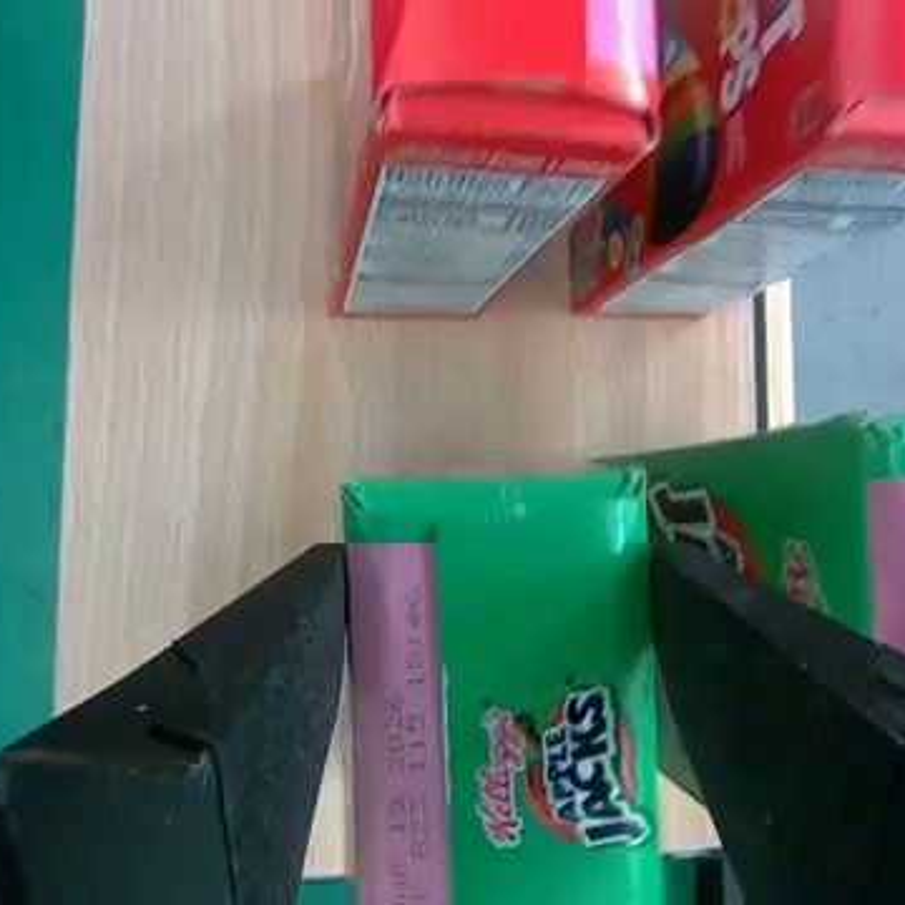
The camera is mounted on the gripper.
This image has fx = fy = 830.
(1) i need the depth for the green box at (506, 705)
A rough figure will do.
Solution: approximately 10 cm
